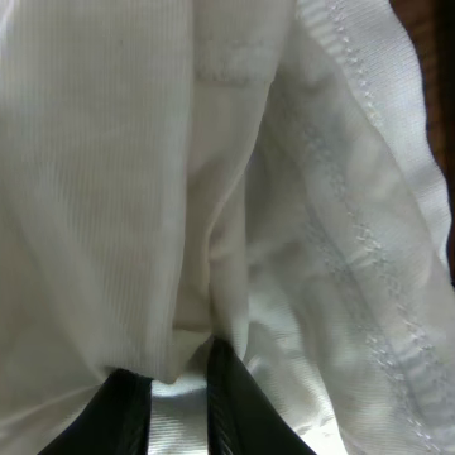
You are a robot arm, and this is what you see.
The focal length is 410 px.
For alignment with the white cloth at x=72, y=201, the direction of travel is left.
